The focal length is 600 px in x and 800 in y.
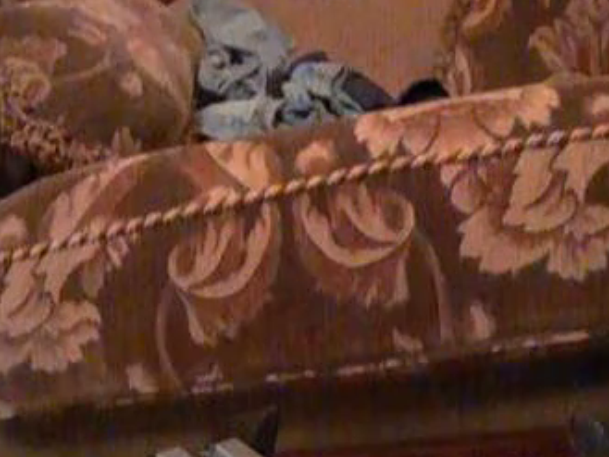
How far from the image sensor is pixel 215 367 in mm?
708

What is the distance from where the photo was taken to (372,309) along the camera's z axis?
0.657 meters

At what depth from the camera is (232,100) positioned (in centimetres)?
133.2

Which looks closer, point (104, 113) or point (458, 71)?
point (104, 113)

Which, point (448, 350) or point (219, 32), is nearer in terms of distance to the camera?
point (448, 350)

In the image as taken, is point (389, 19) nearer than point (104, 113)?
No

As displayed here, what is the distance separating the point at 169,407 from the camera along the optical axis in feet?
2.709

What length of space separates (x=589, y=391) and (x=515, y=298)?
0.607ft

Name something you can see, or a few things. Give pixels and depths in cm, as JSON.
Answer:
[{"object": "floral sofa", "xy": [345, 235], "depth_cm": 66.5}]

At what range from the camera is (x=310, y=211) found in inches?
26.60

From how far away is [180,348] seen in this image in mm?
714

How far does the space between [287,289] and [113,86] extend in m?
0.431

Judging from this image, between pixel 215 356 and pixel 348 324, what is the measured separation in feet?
0.516

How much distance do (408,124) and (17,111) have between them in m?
0.547

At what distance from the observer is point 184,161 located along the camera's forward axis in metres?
0.750

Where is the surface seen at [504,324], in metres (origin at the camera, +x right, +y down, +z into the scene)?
(0.214, 0.077, 0.622)

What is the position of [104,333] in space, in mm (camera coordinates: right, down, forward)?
(-229, 92, 736)

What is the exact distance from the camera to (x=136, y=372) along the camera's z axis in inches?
28.76
